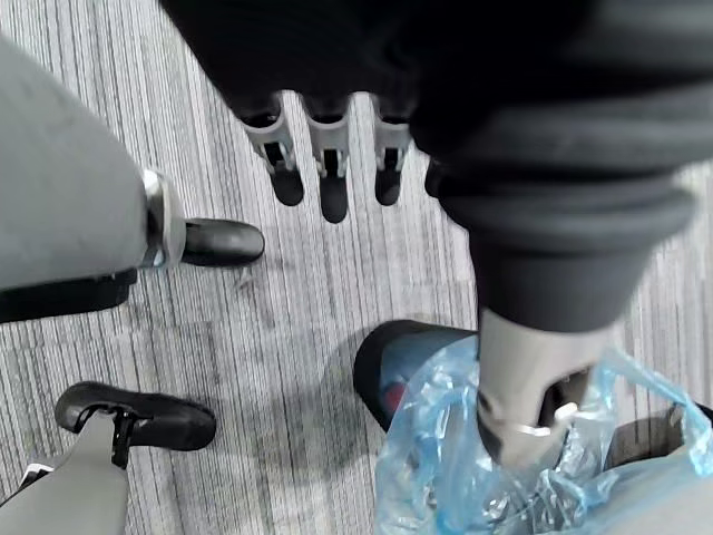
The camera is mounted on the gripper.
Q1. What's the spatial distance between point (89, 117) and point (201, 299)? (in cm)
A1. 36.2 centimeters

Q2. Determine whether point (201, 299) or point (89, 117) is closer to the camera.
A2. point (89, 117)

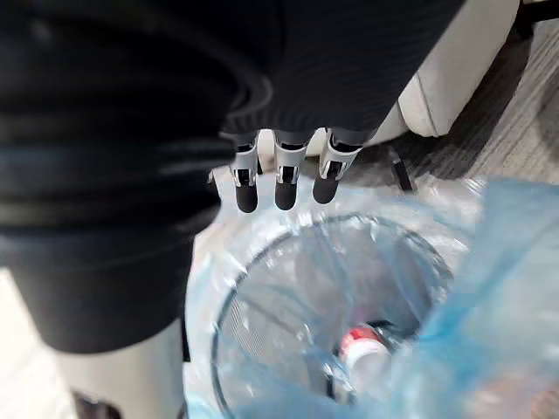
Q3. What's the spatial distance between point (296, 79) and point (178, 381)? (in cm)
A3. 8.4 centimeters

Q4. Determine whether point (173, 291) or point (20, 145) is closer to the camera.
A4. point (20, 145)

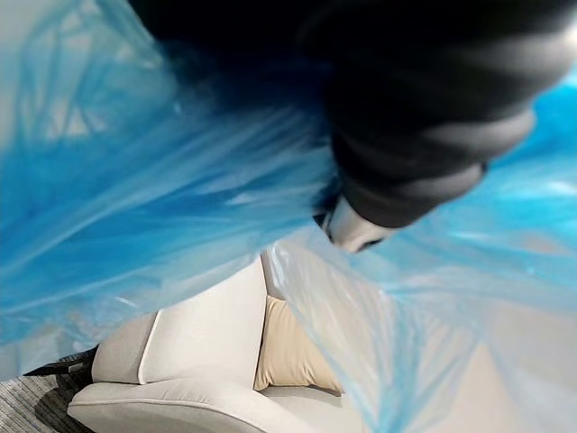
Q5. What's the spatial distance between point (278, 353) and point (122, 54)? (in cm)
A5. 103.8 centimeters

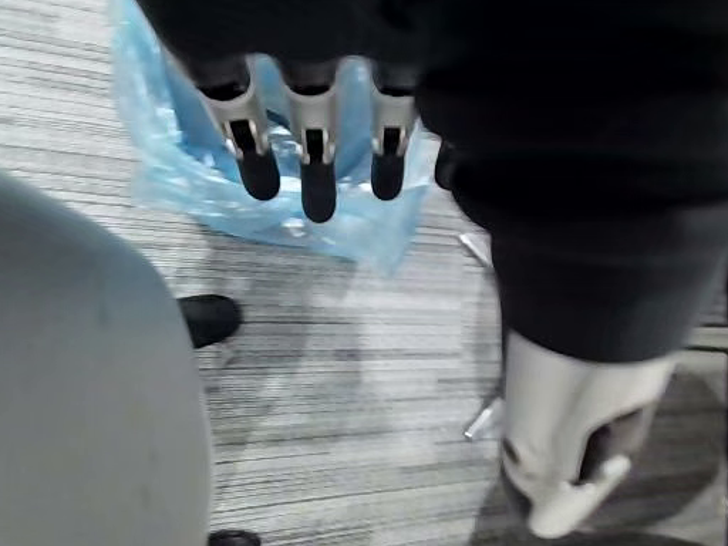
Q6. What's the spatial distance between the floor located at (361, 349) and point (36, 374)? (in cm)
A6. 50.6 centimeters

